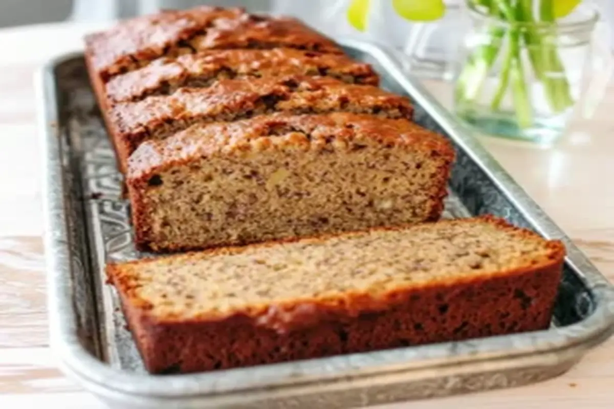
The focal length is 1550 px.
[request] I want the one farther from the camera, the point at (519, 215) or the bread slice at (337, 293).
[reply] Out of the point at (519, 215) and the bread slice at (337, 293), the one further from the camera is the point at (519, 215).
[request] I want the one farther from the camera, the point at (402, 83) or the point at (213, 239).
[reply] Out of the point at (402, 83) and the point at (213, 239), the one further from the camera is the point at (402, 83).
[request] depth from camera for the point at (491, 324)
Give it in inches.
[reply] The camera depth at the point at (491, 324) is 15.6 inches.
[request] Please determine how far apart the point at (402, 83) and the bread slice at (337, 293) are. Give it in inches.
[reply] A straight line from the point at (402, 83) to the bread slice at (337, 293) would be 7.6 inches long.
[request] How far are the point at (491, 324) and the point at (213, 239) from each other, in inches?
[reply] Between the point at (491, 324) and the point at (213, 239), the distance is 3.8 inches.
